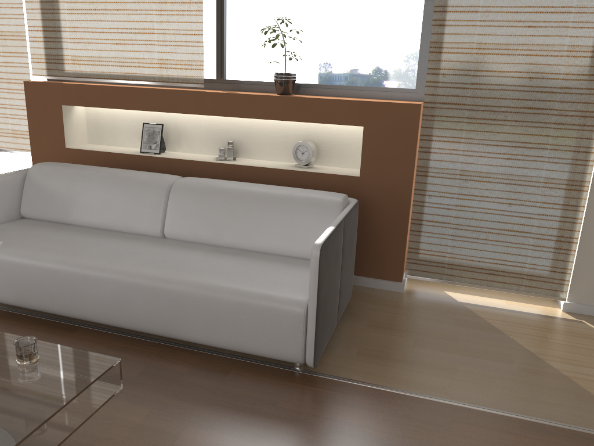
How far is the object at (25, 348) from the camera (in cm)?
188.8
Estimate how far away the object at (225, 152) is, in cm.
365.9
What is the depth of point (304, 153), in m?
3.444
